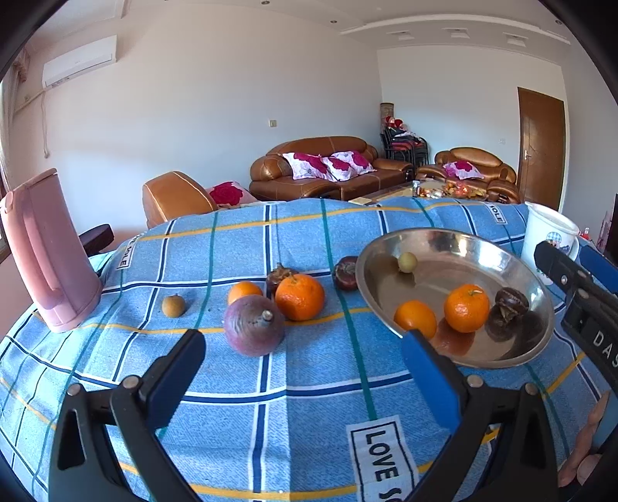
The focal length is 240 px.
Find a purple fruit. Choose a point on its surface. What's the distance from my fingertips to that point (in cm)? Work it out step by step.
Where the fingertips would meet: at (301, 325), depth: about 13.1 cm
Purple fruit: at (254, 323), depth: about 17.5 cm
Forward = object depth - fingertip depth = 17.5 - 13.1 = 4.4 cm
Right of the fingertips: about -3.6 cm
Down from the fingertips: about 1.1 cm
Distance = sqrt(forward^2 + right^2 + down^2) = sqrt(4.4^2 + (-3.6)^2 + 1.1^2) = 5.8 cm
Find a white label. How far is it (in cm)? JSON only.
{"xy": [370, 448], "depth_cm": 11.3}
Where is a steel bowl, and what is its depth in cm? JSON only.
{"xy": [451, 258], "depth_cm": 28.4}
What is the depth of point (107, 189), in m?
1.562
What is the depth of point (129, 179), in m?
1.691
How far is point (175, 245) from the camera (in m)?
0.310
